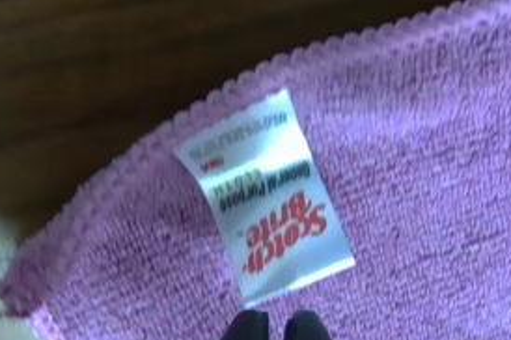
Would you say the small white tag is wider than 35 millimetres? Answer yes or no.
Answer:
no
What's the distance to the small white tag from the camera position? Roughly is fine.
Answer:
104 millimetres
